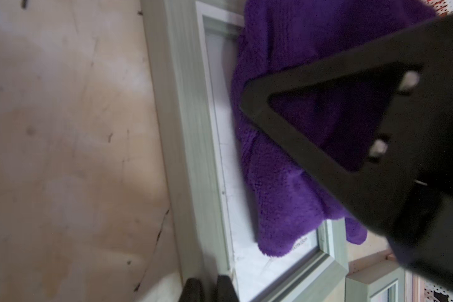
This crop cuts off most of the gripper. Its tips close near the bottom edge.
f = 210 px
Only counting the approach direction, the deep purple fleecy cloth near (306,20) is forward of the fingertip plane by 4.5 centimetres.
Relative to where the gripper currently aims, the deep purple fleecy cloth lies 4.4 centimetres to the right and 10.0 centimetres up.
